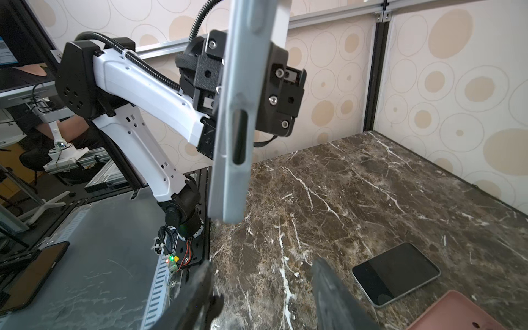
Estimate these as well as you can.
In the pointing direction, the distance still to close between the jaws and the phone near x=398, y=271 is 16.5 cm.
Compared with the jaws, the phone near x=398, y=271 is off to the right.
